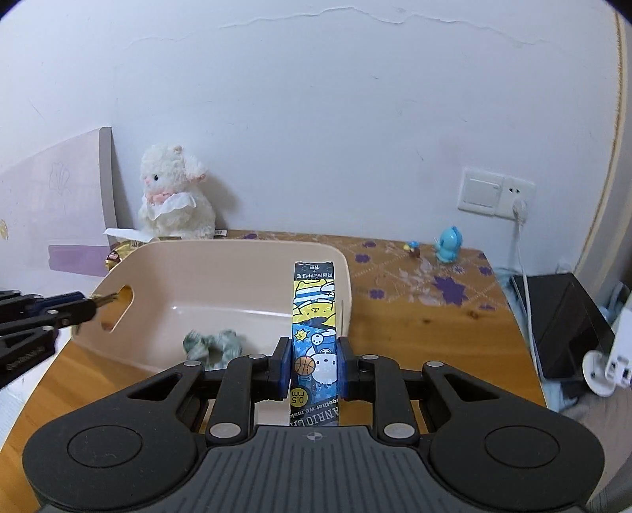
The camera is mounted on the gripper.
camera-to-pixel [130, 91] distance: 0.466m.
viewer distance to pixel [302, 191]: 0.575m.
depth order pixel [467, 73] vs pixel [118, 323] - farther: Pixel [467, 73].
